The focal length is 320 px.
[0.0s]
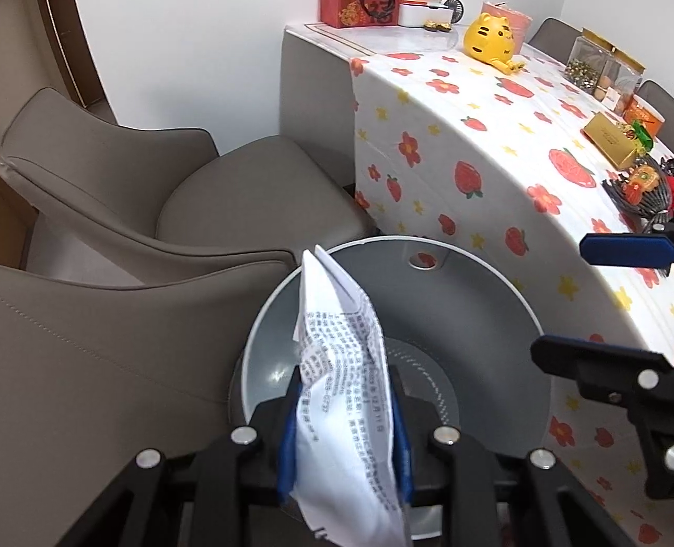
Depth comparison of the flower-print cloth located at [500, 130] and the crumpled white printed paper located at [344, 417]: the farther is the flower-print cloth.
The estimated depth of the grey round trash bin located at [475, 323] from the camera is 28.8 cm.
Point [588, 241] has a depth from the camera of 13.1 cm.
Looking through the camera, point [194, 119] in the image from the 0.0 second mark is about 73.0 cm away.
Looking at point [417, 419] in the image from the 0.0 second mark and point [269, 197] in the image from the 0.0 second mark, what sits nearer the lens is point [417, 419] in the image from the 0.0 second mark.
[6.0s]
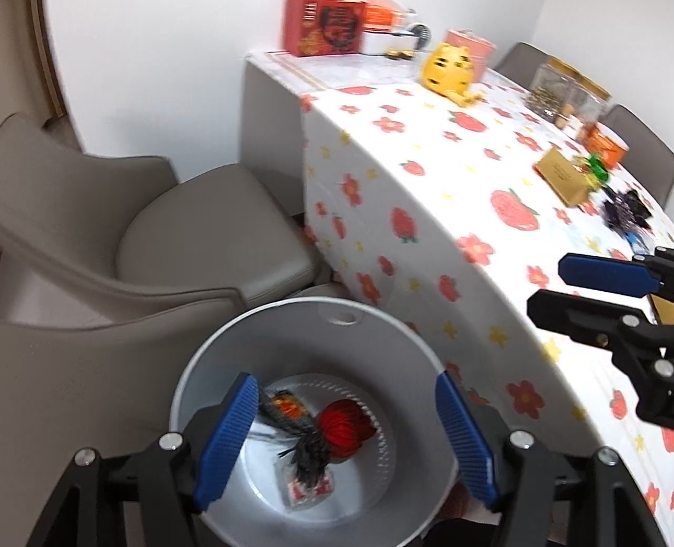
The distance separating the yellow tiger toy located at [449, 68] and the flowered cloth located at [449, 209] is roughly 39.9 cm.
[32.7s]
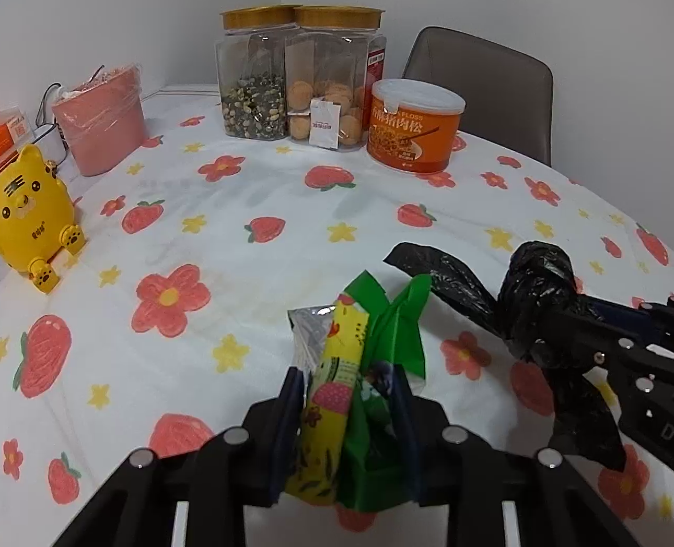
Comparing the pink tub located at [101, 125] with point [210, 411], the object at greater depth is the pink tub located at [101, 125].
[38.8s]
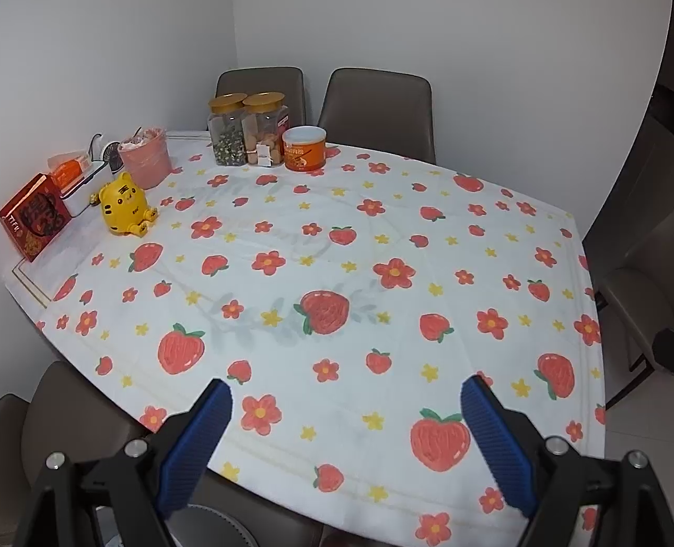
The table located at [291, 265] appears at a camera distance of 53.7 cm.
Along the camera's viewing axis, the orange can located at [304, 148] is 69.4 cm out.
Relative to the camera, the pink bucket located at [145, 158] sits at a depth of 67.0 cm.
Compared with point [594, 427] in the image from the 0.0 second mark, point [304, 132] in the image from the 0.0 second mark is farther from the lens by 54.3 cm.
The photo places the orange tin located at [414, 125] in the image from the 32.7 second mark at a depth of 29.2 cm.
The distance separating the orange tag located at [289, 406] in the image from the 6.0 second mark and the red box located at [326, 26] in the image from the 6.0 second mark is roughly 80.8 cm.
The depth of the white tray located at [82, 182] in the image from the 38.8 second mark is 67.0 cm.
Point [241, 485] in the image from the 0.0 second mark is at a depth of 6.1 cm.
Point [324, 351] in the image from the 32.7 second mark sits 10.8 cm from the camera.
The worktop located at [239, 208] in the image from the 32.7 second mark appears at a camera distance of 28.7 cm.
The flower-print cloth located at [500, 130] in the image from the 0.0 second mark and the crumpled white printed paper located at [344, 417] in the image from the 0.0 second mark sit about 41.2 cm from each other.
